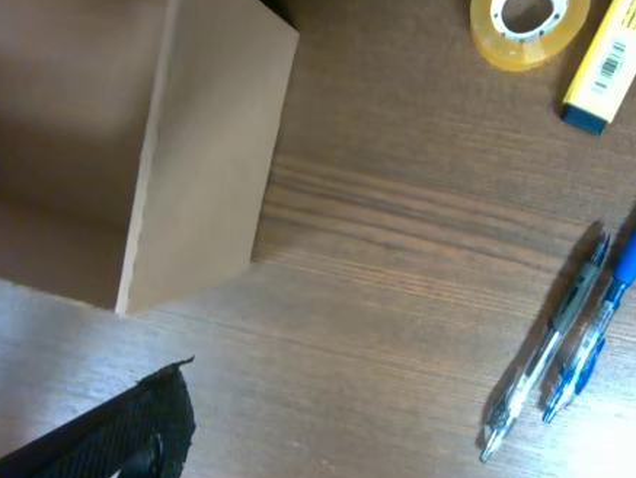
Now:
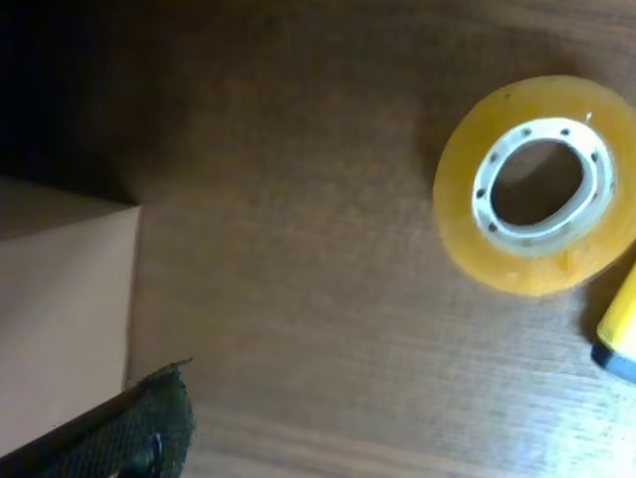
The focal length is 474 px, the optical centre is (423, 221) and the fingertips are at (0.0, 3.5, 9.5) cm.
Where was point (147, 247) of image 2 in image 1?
[300, 59]
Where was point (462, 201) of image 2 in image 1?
[485, 12]
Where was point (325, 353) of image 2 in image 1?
[398, 125]
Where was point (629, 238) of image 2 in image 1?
[575, 30]
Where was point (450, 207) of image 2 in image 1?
[479, 14]
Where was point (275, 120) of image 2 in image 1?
out of view
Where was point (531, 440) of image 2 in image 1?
[524, 185]
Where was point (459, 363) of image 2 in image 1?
[479, 131]
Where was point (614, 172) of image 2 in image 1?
out of view
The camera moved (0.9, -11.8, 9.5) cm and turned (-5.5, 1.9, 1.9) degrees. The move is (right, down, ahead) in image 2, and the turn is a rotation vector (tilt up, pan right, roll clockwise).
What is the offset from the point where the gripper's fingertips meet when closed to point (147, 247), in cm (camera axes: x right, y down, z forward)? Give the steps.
In image 1: (300, 59)
Lens distortion: small
With the camera's turn undone = (300, 59) rotated by (5.5, -1.9, -1.9) degrees = (272, 9)
Parallax in y = 9 - 247 = -238 px
Pixels from centre = 9 - 221 = -212 px
Depth = (focal length * move down - pixels from centre * move ahead) / parallax = (474 * (-11.8) - (-212) * 9.5) / (-238) = (-5593.2 - (-2014)) / (-238) = -3579.2 / (-238) = 15.0 cm
Right of the camera = (x - centre x) * depth / focal length = (147 - 423) * 15.0 / 474 = -8.7 cm
Down from the camera = (y - centre y) * depth / focal length = (247 - 221) * 15.0 / 474 = 0.8 cm
From the fingertips = (right, down, depth) - fingertips = (-8.7, 0.8, 15.0) - (0.0, 3.5, 9.5) = (-8.7, -2.7, 5.5) cm
Between the fingers? no
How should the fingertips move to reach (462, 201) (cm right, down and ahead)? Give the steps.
In image 1: (485, 12)
Lens distortion: small
With the camera's turn undone = (485, 12) rotated by (5.5, -1.9, -1.9) degrees = (464, -46)
Parallax in y = -46 - 201 = -247 px
Pixels from centre = -46 - 221 = -267 px
Depth = (focal length * move down - pixels from centre * move ahead) / parallax = (474 * (-11.8) - (-267) * 9.5) / (-247) = (-5593.2 - (-2536.5)) / (-247) = -3056.7 / (-247) = 12.4 cm
Right of the camera = (x - centre x) * depth / focal length = (462 - 423) * 12.4 / 474 = 1.0 cm
Down from the camera = (y - centre y) * depth / focal length = (201 - 221) * 12.4 / 474 = -0.5 cm
From the fingertips = (right, down, depth) - fingertips = (1.0, -0.5, 12.4) - (0.0, 3.5, 9.5) = (1.0, -4.0, 2.9) cm
Between the fingers? no
